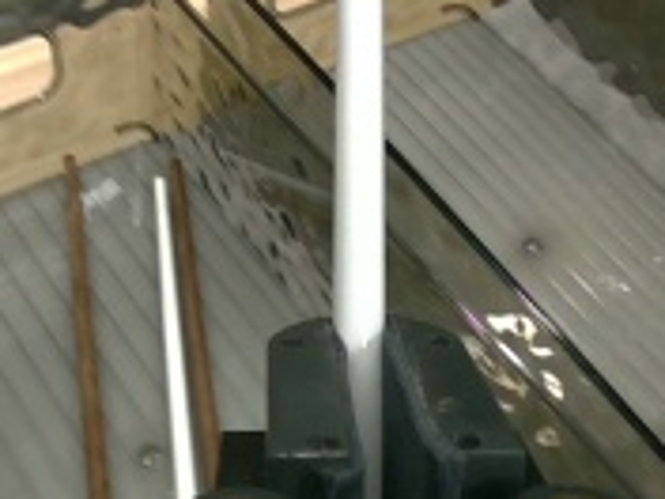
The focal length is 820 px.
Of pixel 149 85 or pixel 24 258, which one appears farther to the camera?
pixel 149 85

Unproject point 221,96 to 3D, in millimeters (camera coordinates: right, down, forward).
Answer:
(-37, -50, 277)

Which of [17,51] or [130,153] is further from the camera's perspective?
[130,153]

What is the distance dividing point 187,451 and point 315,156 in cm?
9.9

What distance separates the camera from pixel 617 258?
0.33 m

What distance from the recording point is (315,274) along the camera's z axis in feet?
0.91

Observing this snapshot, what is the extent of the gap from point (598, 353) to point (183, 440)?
0.508ft

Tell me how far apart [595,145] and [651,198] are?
34 mm

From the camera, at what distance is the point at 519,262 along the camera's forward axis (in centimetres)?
32.3

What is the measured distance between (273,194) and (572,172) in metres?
0.15

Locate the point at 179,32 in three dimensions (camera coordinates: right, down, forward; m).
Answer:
(-0.052, -0.072, 0.281)

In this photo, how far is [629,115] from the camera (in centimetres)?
37.4

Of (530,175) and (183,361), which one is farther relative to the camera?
(530,175)

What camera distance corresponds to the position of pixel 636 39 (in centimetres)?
36.3

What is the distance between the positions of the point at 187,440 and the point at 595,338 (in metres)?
0.16

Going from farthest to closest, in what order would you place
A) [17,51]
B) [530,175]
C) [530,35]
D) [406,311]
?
[530,35]
[530,175]
[17,51]
[406,311]

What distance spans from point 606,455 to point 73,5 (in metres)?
0.22

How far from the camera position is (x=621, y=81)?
1.228 feet

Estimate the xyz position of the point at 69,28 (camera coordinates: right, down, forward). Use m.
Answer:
(-0.090, -0.075, 0.282)

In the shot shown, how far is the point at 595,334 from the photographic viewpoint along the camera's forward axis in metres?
0.31

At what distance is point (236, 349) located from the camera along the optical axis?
0.28 metres

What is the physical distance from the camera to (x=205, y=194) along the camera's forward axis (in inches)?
12.51

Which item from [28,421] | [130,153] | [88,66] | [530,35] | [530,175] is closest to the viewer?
[28,421]
